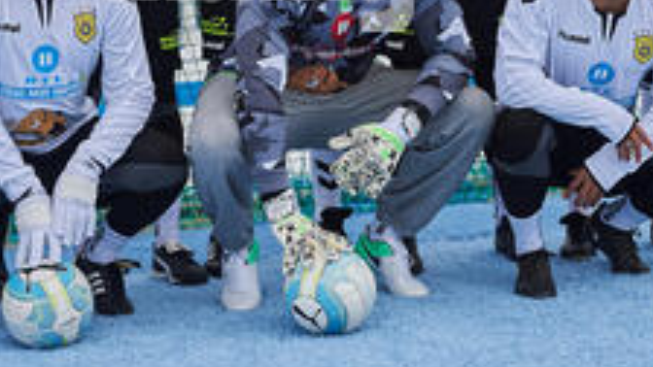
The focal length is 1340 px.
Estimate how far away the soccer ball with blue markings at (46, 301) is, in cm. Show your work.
Edges: (0, 306), (92, 306)
Actual span ≈ 25.1 cm
Apparent span = 92 − 0 = 92 px
Depth = focal length × actual span / apparent span = 1340 × 25.1 / 92 = 365.6 cm
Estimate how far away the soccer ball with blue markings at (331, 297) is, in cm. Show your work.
Edges: (284, 292), (378, 292)
Actual span ≈ 25.9 cm
Apparent span = 378 − 284 = 94 px
Depth = focal length × actual span / apparent span = 1340 × 25.9 / 94 = 369.2 cm
